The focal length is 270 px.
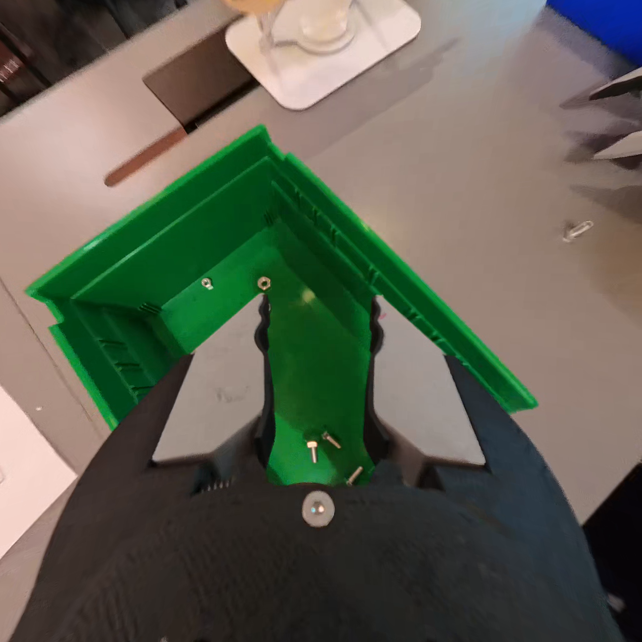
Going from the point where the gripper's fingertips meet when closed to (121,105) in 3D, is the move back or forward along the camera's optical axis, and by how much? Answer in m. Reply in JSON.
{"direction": "forward", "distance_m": 0.193}

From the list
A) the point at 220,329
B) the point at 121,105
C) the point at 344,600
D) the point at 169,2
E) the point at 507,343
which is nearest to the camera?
the point at 344,600

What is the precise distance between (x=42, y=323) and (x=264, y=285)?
240mm

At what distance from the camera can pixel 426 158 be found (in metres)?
0.32

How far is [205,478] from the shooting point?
0.06m

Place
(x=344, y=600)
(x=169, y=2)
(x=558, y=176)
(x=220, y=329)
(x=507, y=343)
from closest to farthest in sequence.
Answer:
(x=344, y=600) → (x=220, y=329) → (x=507, y=343) → (x=558, y=176) → (x=169, y=2)

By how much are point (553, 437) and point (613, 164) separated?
32.0cm

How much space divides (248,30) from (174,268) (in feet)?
1.17

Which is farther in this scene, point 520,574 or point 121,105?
point 121,105

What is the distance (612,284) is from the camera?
0.28 meters

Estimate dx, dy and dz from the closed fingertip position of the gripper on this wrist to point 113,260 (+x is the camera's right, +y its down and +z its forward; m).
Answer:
(-0.164, -0.033, 0.060)

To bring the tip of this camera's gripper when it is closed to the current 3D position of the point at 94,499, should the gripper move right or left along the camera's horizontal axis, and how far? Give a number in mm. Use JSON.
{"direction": "left", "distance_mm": 45}

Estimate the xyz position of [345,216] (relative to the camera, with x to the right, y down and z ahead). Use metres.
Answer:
(0.018, -0.077, 0.197)

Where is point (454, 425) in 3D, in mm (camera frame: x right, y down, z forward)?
(34, 27, 69)

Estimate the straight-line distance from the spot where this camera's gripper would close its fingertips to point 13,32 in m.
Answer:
2.50

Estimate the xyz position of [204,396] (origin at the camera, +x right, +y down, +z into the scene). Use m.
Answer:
(-0.033, 0.021, 0.077)

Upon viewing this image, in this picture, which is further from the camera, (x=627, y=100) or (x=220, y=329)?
(x=627, y=100)

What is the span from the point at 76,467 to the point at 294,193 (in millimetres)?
332

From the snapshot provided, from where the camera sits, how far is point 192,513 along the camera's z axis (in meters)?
0.05

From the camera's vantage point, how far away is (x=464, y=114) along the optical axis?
1.086ft

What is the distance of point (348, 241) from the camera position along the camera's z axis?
0.22m

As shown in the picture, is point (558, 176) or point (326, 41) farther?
point (326, 41)

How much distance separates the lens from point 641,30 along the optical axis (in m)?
0.32

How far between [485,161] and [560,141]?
9.5cm

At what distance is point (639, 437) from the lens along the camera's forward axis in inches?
10.03

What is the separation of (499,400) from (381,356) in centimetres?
15.1

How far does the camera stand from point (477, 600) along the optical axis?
0.04 metres
